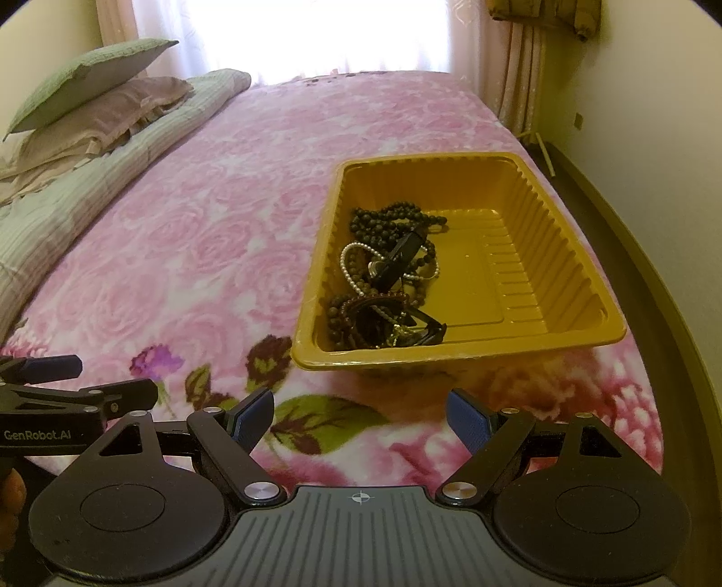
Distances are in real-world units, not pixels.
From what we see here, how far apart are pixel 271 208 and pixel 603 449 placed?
43.5 centimetres

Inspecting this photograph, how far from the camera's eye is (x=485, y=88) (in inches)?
60.36

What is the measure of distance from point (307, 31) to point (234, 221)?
1.721 metres

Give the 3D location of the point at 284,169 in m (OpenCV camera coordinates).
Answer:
(-0.126, -0.237, 0.520)

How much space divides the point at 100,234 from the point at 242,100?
2.826 feet

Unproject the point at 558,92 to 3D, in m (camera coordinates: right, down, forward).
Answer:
(1.190, -1.313, 1.441)

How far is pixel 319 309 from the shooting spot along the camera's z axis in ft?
0.716

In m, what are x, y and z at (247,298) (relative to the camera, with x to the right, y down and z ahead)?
(-0.108, -0.013, 0.312)

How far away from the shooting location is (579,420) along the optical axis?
0.264ft

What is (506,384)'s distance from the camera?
0.226m

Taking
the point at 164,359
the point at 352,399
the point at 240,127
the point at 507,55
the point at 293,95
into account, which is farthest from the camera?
the point at 507,55

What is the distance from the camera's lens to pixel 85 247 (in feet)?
1.414

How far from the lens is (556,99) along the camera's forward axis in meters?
1.482

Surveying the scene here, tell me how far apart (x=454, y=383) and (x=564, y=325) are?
96 millimetres

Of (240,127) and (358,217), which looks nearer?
(358,217)

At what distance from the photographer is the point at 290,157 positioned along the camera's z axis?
1.837ft

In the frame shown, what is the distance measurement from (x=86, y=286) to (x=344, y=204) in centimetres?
37.4

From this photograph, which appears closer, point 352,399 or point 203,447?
point 203,447

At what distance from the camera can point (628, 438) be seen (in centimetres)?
18.2

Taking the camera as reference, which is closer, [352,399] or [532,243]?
[352,399]

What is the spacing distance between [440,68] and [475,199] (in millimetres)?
1696

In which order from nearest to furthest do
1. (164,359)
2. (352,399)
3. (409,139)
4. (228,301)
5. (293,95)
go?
(352,399) < (164,359) < (228,301) < (409,139) < (293,95)

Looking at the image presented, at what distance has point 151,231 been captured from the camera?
428mm
